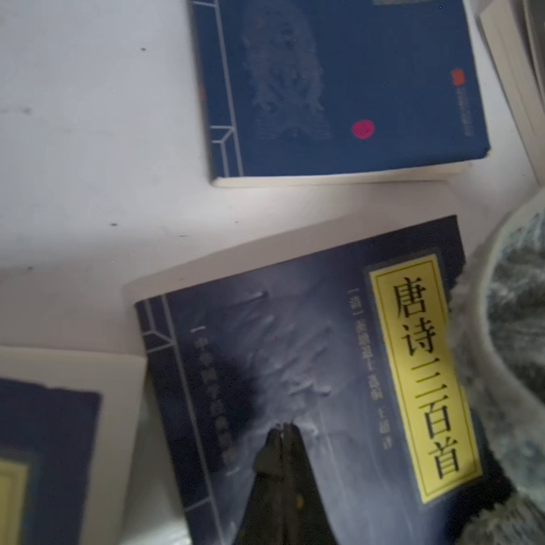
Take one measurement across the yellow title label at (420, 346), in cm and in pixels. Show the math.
Real span ≈ 8.8 cm
Opposite edges: (402, 262), (453, 488)
Apparent span = sqrt((453 - 402)^2 + (488 - 262)^2) = 232 px
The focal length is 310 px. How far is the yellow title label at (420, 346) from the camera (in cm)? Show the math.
Distance = focal length * real span / apparent span = 310 * 8.8 / 232 = 11.8 cm
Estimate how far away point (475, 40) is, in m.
0.194
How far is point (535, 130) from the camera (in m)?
0.189
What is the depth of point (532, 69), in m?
0.183
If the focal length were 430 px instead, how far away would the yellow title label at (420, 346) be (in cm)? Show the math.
Distance = focal length * real span / apparent span = 430 * 8.8 / 232 = 16.3 cm
